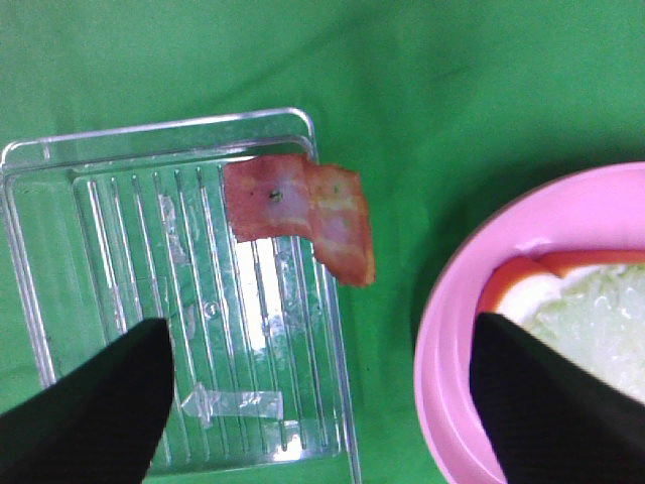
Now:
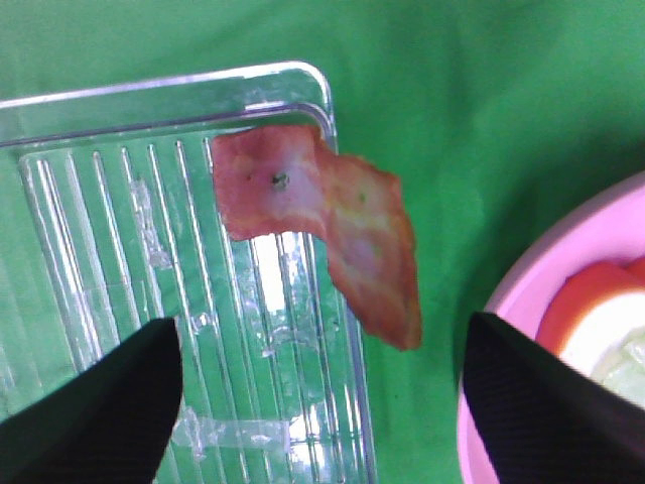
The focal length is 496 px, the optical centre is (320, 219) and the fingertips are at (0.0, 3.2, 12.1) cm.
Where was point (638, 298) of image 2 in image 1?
[544, 279]
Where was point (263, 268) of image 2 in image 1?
[262, 265]
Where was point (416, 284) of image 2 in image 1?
[371, 242]
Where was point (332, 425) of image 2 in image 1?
[316, 394]
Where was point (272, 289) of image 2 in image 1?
[269, 282]
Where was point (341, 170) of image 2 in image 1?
[321, 174]
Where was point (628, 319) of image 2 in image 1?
[537, 294]
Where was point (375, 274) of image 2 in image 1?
[345, 240]
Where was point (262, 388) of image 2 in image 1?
[260, 364]
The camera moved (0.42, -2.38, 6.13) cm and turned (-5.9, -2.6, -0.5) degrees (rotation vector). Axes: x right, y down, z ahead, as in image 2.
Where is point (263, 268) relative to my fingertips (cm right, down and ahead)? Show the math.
In image 1: (262, 265)
Lens distortion: small
Corrected for the turn = (262, 265) rotated by (5.9, 2.6, 0.5) degrees = (285, 213)
Parallax in y = 213 − 268 = -55 px
Pixels from centre = 213 − 219 = -6 px
Depth = (focal length × move down − pixels from centre × move ahead) ÷ parallax = (496 × (-2.38) − (-6) × 6.13) ÷ (-55) = (-1180.48 − (-36.78)) ÷ (-55) = -1143.7 ÷ (-55) = 20.8 cm
Right of the camera = (x − centre x) × depth ÷ focal length = (263 − 320) × 20.8 ÷ 496 = -2.4 cm
Down from the camera = (y − centre y) × depth ÷ focal length = (268 − 219) × 20.8 ÷ 496 = 2.1 cm
Offset = (right, down, depth) − fingertips = (-2.4, 2.1, 20.8) − (0.0, 3.2, 12.1) = (-2.4, -1.1, 8.7) cm
Between the fingers? no
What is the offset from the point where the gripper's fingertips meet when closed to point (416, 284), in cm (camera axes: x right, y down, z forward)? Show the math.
In image 1: (371, 242)
Lens distortion: small
Corrected for the turn = (371, 242) rotated by (5.9, 2.6, 0.5) degrees = (394, 191)
Parallax in y = 191 − 284 = -93 px
Pixels from centre = 191 − 219 = -28 px
Depth = (focal length × move down − pixels from centre × move ahead) ÷ parallax = (496 × (-2.38) − (-28) × 6.13) ÷ (-93) = (-1180.48 − (-171.64)) ÷ (-93) = -1008.84 ÷ (-93) = 10.8 cm
Right of the camera = (x − centre x) × depth ÷ focal length = (416 − 320) × 10.8 ÷ 496 = 2.1 cm
Down from the camera = (y − centre y) × depth ÷ focal length = (284 − 219) × 10.8 ÷ 496 = 1.4 cm
Offset = (right, down, depth) − fingertips = (2.1, 1.4, 10.8) − (0.0, 3.2, 12.1) = (2.1, -1.8, -1.3) cm
Between the fingers? no
